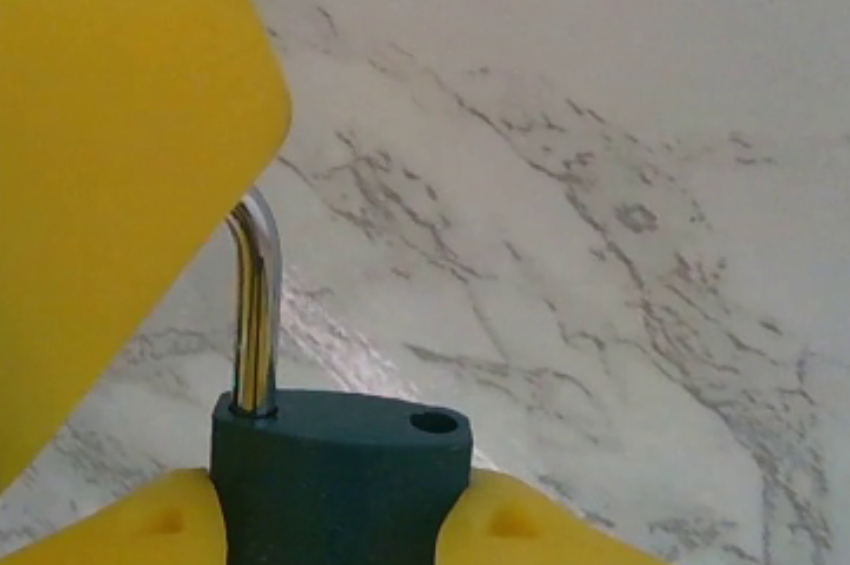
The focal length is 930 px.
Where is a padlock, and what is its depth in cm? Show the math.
Pixel: (335, 483)
Endpoints: (212, 427), (470, 448)
Apparent span = √((470 - 212)² + (448 - 427)²) = 259 px
Actual span ≈ 2.5 cm
Depth = focal length · actual span / apparent span = 930 · 2.5 / 259 = 9.0 cm
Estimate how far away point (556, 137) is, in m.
0.135
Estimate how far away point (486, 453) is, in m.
0.147
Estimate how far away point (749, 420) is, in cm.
13.0
